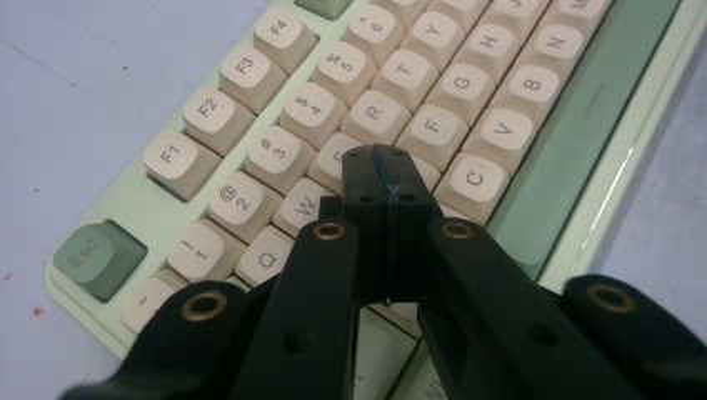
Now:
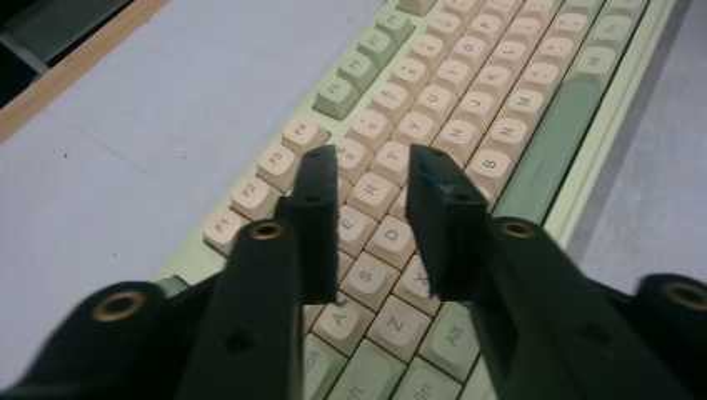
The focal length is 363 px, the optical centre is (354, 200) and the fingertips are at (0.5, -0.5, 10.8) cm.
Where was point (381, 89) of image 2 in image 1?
out of view
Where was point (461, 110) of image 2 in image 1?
[495, 11]
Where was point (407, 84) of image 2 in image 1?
out of view
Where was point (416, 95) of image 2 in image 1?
out of view
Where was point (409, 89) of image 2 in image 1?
out of view
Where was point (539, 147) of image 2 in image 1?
[598, 64]
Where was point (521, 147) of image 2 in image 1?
[571, 65]
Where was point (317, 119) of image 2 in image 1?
[301, 16]
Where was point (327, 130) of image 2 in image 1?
[315, 33]
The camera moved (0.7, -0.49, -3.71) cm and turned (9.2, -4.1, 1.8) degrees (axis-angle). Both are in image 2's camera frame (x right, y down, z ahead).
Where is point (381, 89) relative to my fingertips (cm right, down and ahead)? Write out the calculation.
Match in image 1: out of view, so can't triangulate
Depth by eye: about 17.8 cm
Right of the camera = (x - centre x) * depth / focal length = (381 - 354) * 17.8 / 363 = 1.3 cm
Down from the camera = (y - centre y) * depth / focal length = (89 - 200) * 17.8 / 363 = -5.4 cm
From the fingertips = (right, down, depth) - fingertips = (1.3, -5.4, 17.8) - (0.5, -0.5, 10.8) = (0.8, -4.9, 7.0) cm
Would closing now pinch that exact spot? no
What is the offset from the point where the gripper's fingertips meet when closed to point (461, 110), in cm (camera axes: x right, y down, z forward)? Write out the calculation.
Match in image 1: (495, 11)
Lens distortion: small
Without the rotation = (495, 11) rotated by (-9.2, 4.1, -1.8) degrees = (510, 71)
Parallax in x = 510 - 461 = 49 px
Pixels from centre = 510 - 354 = 156 px
Depth = (focal length * move right - pixels from centre * move ahead) / parallax = (363 * 0.7 - 156 * (-3.71)) / 49 = (254.1 - (-578.76)) / 49 = 832.86 / 49 = 17.0 cm
Right of the camera = (x - centre x) * depth / focal length = (461 - 354) * 17.0 / 363 = 5.0 cm
Down from the camera = (y - centre y) * depth / focal length = (110 - 200) * 17.0 / 363 = -4.2 cm
From the fingertips = (right, down, depth) - fingertips = (5.0, -4.2, 17.0) - (0.5, -0.5, 10.8) = (4.5, -3.7, 6.2) cm
Would closing now pinch that exact spot? no
